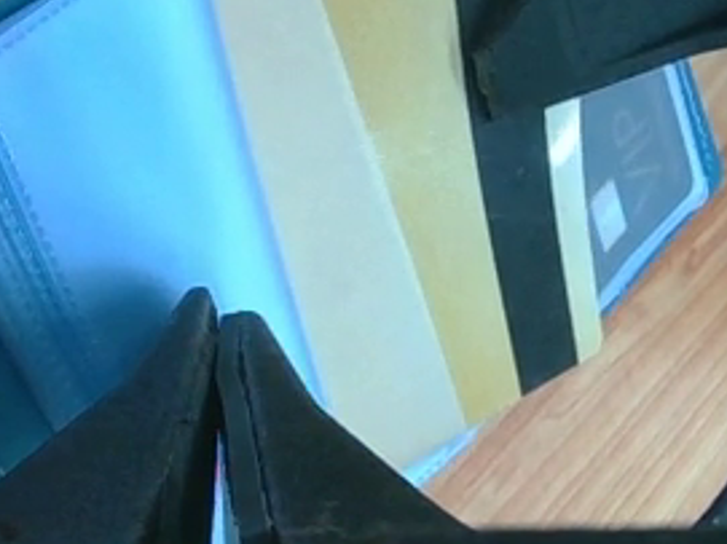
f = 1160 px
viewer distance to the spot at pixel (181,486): 9 cm
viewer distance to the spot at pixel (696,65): 25 cm
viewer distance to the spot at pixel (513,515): 22 cm
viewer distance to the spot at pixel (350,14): 16 cm
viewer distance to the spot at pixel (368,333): 18 cm
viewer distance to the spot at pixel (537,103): 17 cm
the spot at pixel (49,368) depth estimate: 14 cm
